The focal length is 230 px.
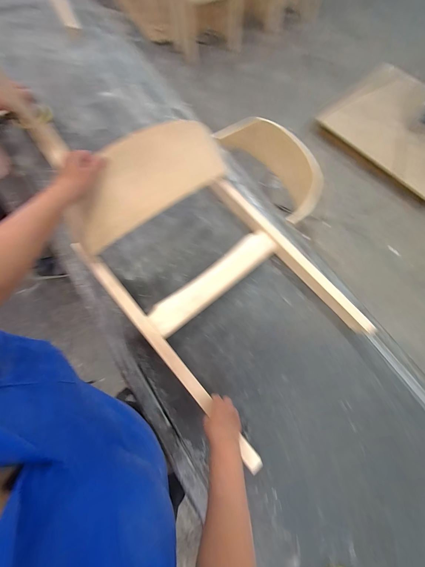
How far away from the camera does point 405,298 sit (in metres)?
1.601

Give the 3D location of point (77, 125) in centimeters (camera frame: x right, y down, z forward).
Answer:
(-53.9, -63.2, 93.1)

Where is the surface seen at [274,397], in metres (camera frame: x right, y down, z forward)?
(0.167, 0.306, 0.628)

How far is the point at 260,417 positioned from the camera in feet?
2.003

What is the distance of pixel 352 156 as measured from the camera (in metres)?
1.564

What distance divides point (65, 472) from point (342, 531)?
2.276ft

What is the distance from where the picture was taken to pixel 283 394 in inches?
24.81

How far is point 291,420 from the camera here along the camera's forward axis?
60.5 centimetres

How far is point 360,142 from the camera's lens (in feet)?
5.010

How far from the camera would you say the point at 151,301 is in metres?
0.711

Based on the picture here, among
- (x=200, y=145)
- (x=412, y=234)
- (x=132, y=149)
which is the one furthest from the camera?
(x=412, y=234)

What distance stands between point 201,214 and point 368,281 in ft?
4.922

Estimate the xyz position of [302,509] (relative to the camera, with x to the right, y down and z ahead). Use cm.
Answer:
(21.1, 52.9, 54.7)

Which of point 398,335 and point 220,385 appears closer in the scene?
point 220,385

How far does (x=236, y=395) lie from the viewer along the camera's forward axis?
2.066ft

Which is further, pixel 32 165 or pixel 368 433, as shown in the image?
pixel 32 165

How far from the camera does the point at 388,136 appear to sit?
1452 mm

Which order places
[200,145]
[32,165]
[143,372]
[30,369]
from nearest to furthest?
[30,369] → [200,145] → [143,372] → [32,165]

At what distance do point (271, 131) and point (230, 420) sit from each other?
1081mm

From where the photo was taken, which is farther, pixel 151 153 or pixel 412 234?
pixel 412 234

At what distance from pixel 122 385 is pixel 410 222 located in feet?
6.296

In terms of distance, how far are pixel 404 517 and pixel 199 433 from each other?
522 mm

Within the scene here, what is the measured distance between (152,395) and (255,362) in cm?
29.5
